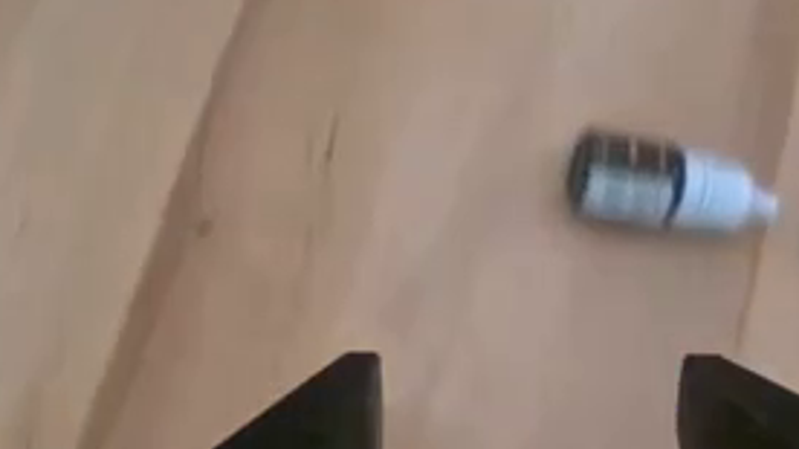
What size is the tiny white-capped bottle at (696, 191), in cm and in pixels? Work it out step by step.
Real size ≈ 5.3 cm
Edges: (568, 170), (776, 204)
Apparent size = sqrt((776 - 568)^2 + (204 - 170)^2) = 211 px
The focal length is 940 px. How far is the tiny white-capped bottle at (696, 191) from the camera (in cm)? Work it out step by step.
Distance from the camera = focal length * real size / apparent size = 940 * 5.3 / 211 = 23.6 cm
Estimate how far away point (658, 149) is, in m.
0.22
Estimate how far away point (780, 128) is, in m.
0.24
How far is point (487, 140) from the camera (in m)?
0.23
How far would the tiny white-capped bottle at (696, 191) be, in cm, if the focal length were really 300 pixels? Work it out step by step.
Distance from the camera = focal length * real size / apparent size = 300 * 5.3 / 211 = 7.5 cm
